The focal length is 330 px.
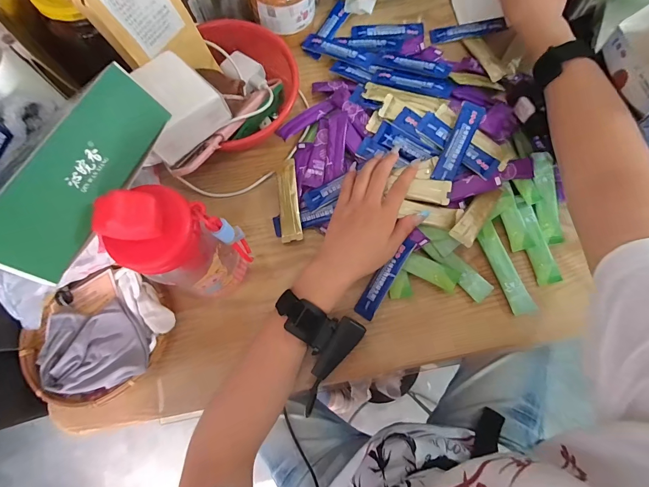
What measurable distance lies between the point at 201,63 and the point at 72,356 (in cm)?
36.4

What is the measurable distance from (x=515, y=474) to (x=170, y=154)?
40.6 cm

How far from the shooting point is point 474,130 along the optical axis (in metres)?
0.373

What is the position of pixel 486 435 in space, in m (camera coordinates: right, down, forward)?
(0.244, 0.290, 0.491)

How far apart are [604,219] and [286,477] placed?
56.1 centimetres

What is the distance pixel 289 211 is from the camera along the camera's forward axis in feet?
1.293

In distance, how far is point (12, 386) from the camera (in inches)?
14.13

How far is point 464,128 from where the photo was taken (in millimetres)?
373

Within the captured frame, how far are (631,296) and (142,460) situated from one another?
3.925ft

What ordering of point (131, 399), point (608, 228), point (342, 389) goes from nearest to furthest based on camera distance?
point (608, 228), point (131, 399), point (342, 389)

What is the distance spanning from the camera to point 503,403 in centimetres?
52.8

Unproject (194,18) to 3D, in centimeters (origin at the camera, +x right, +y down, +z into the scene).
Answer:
(-16.5, -28.6, 41.5)

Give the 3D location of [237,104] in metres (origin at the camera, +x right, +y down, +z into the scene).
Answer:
(-0.105, -0.167, 0.391)

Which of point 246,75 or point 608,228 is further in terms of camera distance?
point 246,75

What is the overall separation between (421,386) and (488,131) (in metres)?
0.865

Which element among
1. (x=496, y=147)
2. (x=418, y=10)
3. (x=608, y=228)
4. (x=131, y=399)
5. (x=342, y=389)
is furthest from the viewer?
(x=342, y=389)

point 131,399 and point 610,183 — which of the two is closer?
point 610,183

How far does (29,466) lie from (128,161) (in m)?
1.379

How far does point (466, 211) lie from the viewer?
1.262ft

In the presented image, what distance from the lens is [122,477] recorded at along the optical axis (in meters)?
0.933

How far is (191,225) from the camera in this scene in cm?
24.8

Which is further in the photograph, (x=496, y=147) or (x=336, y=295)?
(x=496, y=147)

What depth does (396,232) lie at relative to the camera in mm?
361
